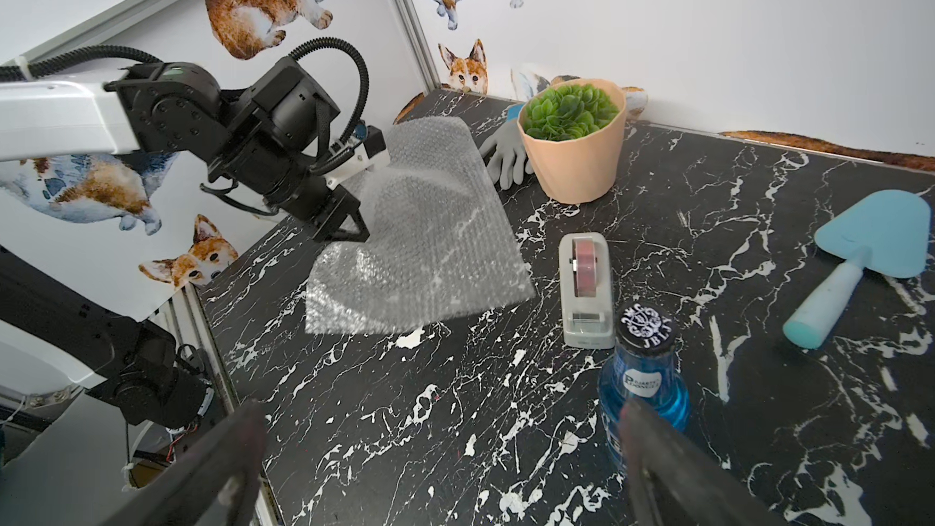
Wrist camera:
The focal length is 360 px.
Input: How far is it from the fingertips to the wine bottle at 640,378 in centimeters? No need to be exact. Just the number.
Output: 15
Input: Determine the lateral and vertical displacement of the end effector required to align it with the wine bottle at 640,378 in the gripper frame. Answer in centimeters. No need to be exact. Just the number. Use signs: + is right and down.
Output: 11, 7
